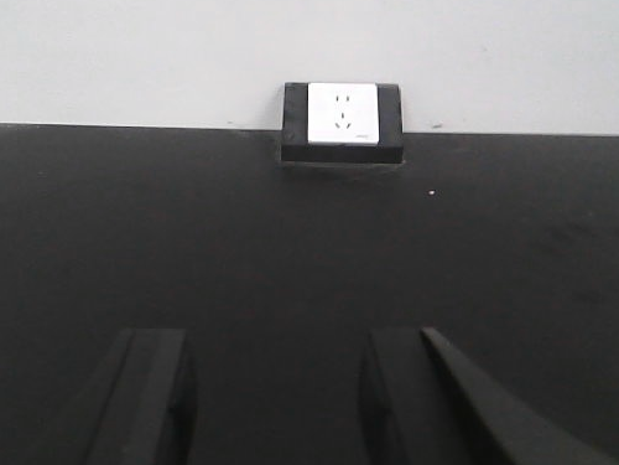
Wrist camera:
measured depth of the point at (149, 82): 31in
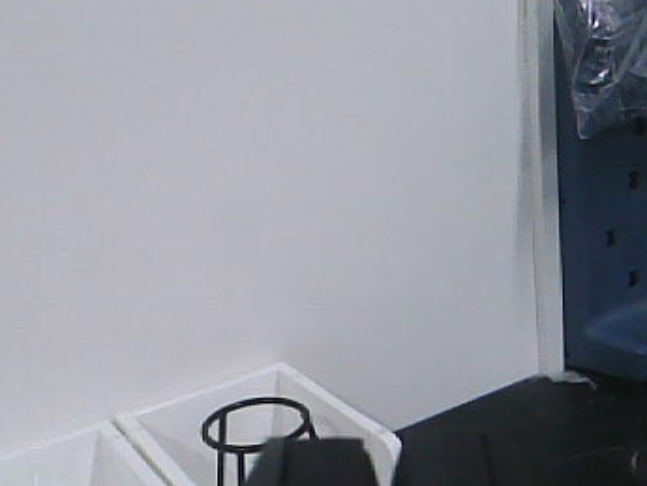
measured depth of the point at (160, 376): 31in
